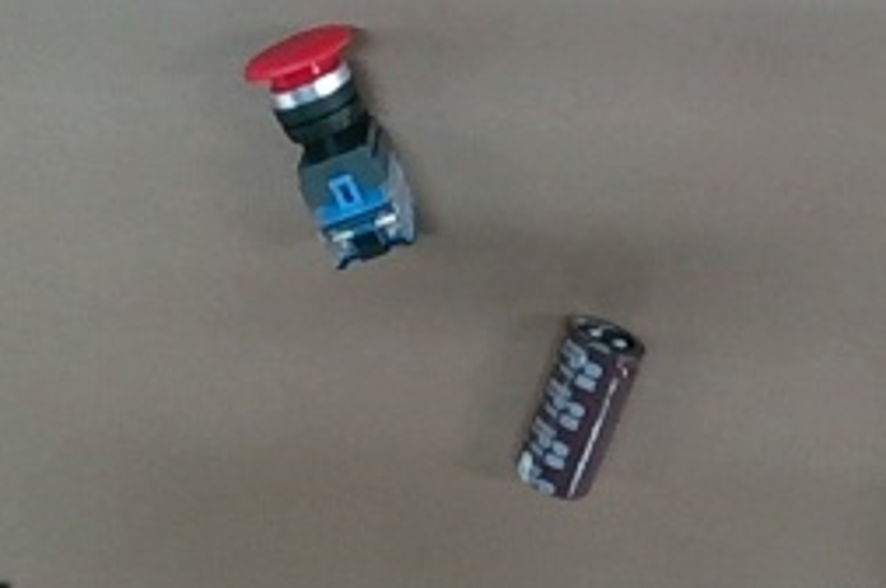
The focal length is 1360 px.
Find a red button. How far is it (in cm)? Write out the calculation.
Position in the image: (302, 57)
Endpoints: (253, 83), (356, 31)
Apparent size = √((356 − 253)² + (83 − 31)²) = 115 px
Real size ≈ 3.9 cm
Depth = focal length × real size / apparent size = 1360 × 3.9 / 115 = 46.1 cm
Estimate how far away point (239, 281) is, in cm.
50.5
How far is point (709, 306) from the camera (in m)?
0.508
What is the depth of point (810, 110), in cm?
49.0
